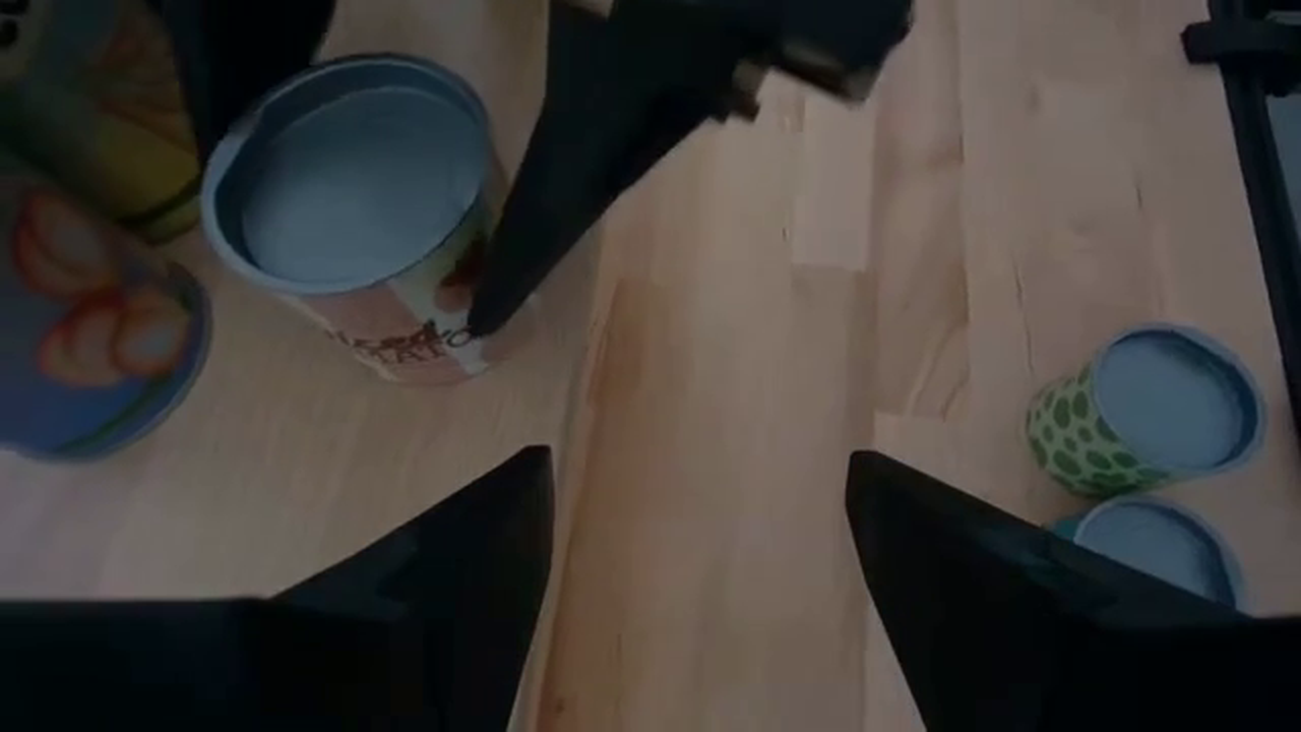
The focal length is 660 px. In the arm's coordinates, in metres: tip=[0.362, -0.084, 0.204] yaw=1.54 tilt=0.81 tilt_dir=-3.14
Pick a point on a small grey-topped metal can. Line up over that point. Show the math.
Small grey-topped metal can: at (1149, 419)
Spot straight below the gripper: (697, 619)
Error right in the picture ≈ 0.184 m
Error up in the picture ≈ 0.067 m
Picture right, in the arm's axes = (cos(yaw), sin(yaw)) = (cos(1.54), sin(1.54)) = (0.031, 1.000)
Picture up, in the arm's axes = (-sin(yaw), cos(yaw)) = (-1.000, 0.031)
Move = error right × picture right + error up × picture up = 0.184 × (0.031, 1.000) + 0.067 × (-1.000, 0.031) = (-0.061, 0.186) m
New position = tip + move = (0.362, -0.084) + (-0.061, 0.186) = (0.301, 0.102) m
Length of the move = √((-0.061)² + 0.186²) = 0.196 m
Lined up to begin with (within 0.02 m)? 0.196 ≥ 0.02, so no
